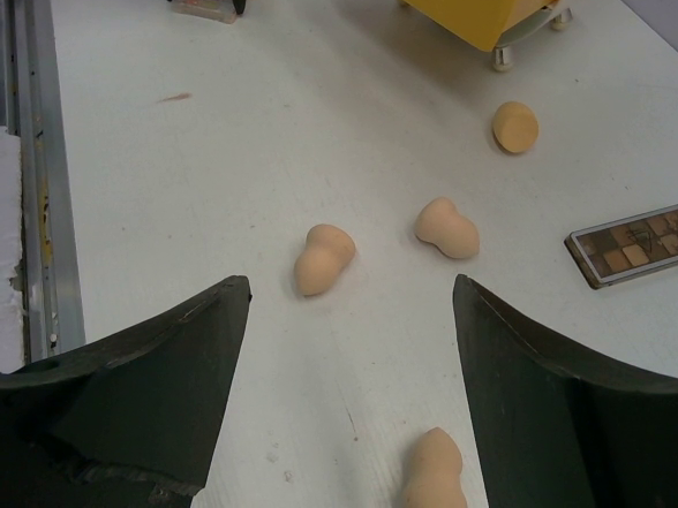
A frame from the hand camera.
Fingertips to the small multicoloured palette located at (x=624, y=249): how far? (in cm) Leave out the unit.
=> 33.4
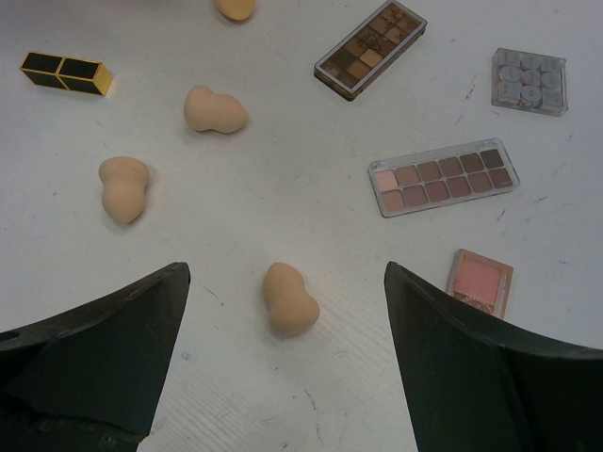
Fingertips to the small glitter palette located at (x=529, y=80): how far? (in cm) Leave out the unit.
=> 36.6
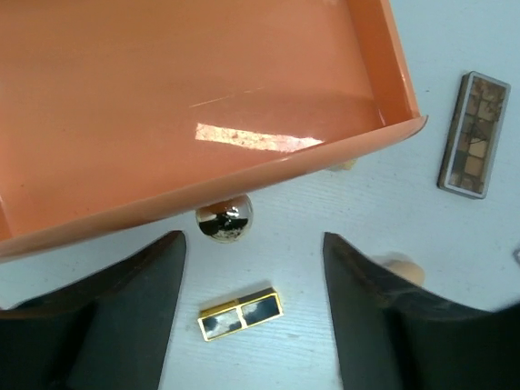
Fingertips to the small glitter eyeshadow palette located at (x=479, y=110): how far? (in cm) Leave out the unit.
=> 34.6
